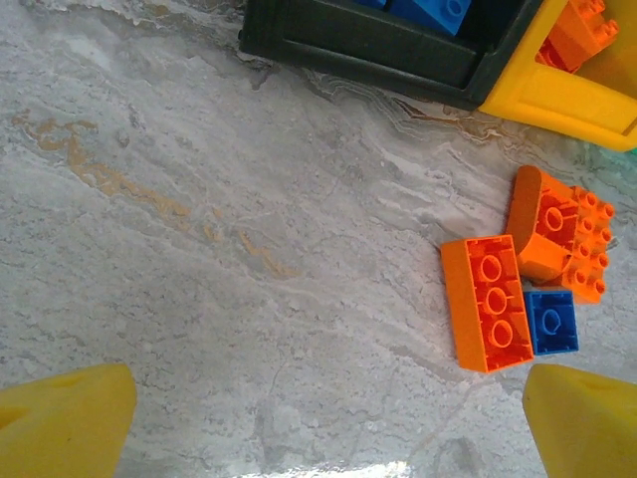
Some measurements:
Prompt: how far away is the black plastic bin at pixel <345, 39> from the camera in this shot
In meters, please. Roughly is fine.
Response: 0.16 m.

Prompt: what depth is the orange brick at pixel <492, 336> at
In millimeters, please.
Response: 186 mm.

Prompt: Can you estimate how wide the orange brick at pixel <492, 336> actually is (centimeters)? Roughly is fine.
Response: 4 cm.

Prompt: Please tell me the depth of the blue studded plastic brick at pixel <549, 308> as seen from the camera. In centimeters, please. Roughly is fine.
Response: 21 cm.

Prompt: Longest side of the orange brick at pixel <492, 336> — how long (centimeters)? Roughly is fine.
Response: 6 cm.

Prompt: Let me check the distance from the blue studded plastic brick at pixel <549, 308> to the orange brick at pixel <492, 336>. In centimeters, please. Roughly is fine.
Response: 5 cm.

